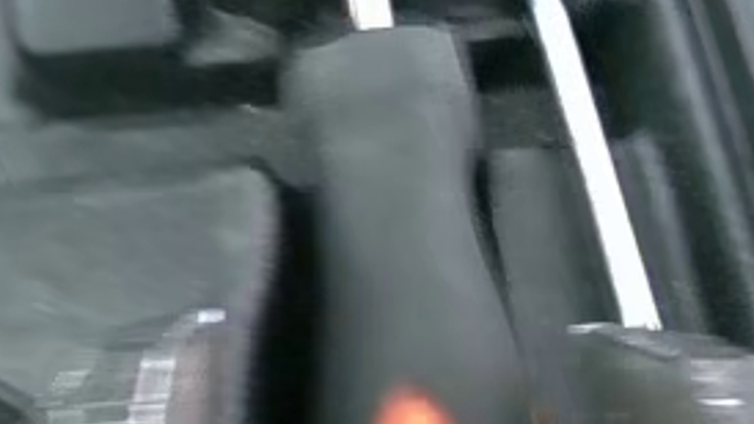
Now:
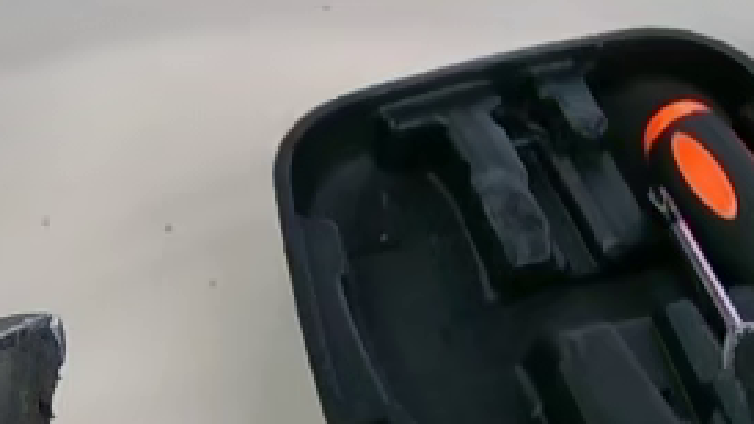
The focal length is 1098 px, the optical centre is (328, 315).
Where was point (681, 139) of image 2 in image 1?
out of view
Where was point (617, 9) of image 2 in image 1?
out of view
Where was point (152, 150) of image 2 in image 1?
out of view
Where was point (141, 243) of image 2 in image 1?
out of view
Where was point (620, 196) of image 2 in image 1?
out of view
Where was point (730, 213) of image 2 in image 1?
out of view
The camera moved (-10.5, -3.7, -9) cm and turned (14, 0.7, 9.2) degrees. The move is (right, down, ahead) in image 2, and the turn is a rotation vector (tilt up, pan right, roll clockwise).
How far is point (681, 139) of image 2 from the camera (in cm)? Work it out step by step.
Same point in image 1: out of view, so can't triangulate
Depth ≈ 28.5 cm
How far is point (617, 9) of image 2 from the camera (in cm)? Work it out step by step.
Same point in image 1: out of view, so can't triangulate
Depth ≈ 36.5 cm
